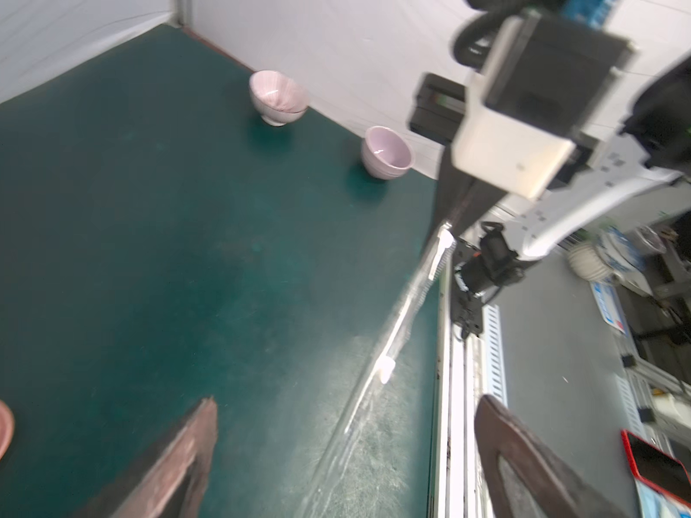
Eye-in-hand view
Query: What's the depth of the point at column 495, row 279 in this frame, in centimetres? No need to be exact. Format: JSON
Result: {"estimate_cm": 51}
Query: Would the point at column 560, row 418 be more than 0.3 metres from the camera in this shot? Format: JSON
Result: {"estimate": true}
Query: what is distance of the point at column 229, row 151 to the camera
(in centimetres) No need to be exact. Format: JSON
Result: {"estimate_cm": 50}
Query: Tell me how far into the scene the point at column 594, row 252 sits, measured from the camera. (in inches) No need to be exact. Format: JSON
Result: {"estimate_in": 31}
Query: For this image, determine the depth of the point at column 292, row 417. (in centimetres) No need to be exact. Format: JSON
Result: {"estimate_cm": 36}
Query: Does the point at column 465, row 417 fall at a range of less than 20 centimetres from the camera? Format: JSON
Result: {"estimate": false}
